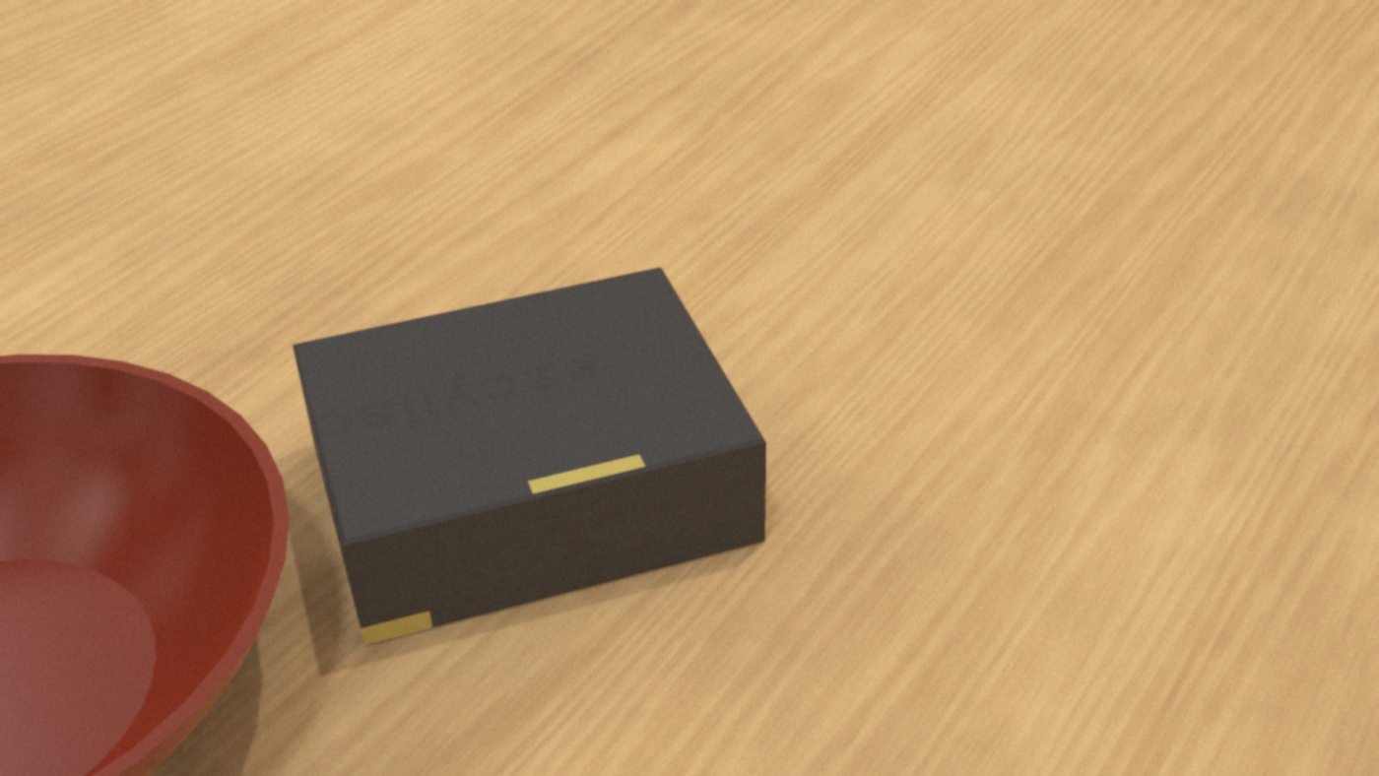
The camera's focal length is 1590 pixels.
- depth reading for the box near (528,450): 33.1 cm
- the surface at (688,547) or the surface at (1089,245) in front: The surface at (688,547)
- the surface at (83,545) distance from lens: 34.6 cm
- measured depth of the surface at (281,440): 38.2 cm
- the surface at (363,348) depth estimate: 36.0 cm
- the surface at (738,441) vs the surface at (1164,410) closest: The surface at (738,441)
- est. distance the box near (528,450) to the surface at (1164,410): 15.8 cm
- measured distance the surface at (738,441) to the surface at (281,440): 11.9 cm
